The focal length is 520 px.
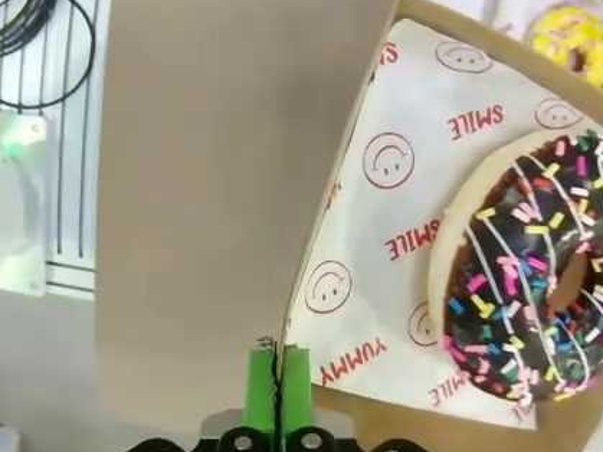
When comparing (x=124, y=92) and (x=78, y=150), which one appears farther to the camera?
(x=78, y=150)

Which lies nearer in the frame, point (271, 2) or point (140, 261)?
point (271, 2)

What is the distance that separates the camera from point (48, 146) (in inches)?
22.58

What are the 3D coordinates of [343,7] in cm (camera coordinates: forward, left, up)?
(40.6, -3.7, 18.0)

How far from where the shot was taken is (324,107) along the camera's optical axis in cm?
43.3

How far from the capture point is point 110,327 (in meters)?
0.50

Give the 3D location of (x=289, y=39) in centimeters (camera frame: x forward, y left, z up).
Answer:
(41.3, 0.8, 15.4)

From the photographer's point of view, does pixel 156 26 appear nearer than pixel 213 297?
Yes

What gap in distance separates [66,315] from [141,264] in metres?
1.21

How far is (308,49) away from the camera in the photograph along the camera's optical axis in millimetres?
416

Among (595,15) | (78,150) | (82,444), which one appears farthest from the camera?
(82,444)

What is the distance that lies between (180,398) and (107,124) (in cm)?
29.5

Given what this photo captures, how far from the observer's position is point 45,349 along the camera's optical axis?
1540 mm

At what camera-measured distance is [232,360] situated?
0.51m

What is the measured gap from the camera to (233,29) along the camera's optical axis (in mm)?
408

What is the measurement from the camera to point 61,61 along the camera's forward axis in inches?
21.37

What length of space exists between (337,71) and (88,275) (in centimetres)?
42.0

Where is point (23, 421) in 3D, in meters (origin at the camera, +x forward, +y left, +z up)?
(1.638, 1.013, -0.722)

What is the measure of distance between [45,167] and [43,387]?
4.337ft

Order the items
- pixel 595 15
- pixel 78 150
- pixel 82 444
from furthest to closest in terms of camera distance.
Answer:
1. pixel 82 444
2. pixel 78 150
3. pixel 595 15

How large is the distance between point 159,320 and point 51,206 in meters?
0.23

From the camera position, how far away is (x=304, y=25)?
410mm

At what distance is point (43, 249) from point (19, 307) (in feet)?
3.52
